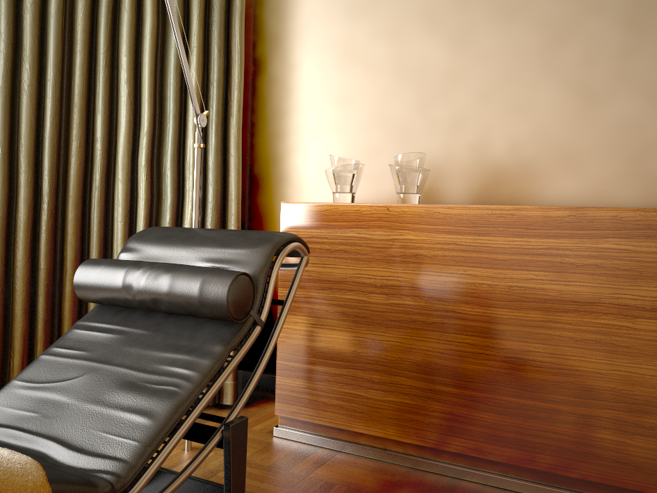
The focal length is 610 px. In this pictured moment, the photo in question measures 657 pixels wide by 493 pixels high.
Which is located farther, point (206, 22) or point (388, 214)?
point (206, 22)

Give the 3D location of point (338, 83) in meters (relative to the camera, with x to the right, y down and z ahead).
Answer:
(0.04, -0.73, 2.71)

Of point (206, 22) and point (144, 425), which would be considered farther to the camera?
point (206, 22)

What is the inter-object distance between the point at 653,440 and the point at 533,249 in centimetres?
62

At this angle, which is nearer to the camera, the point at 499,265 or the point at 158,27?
the point at 499,265

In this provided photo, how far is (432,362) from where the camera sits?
2.10m

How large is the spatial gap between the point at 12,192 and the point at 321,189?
1297mm

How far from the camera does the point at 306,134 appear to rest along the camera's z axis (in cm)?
279

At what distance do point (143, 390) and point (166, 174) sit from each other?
4.42 feet

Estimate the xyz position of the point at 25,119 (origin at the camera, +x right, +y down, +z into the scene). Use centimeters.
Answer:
(-123, -51, 244)

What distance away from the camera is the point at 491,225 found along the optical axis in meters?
1.99

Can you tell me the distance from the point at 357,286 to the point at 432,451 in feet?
1.98

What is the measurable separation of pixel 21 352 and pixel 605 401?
2.14 m

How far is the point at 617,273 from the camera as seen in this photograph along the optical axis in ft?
6.01

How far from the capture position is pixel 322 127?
2755mm

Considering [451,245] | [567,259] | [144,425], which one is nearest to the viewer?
[144,425]

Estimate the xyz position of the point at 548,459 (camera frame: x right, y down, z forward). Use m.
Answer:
(0.67, 0.65, 1.95)

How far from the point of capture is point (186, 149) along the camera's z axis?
2.65 meters

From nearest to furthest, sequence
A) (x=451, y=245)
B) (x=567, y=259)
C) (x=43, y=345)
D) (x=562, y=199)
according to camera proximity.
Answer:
(x=567, y=259) → (x=451, y=245) → (x=562, y=199) → (x=43, y=345)

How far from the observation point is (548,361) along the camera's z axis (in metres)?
1.93

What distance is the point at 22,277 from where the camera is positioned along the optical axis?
8.12 feet

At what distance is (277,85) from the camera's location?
2.86m

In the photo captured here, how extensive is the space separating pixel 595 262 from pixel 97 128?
1.99m
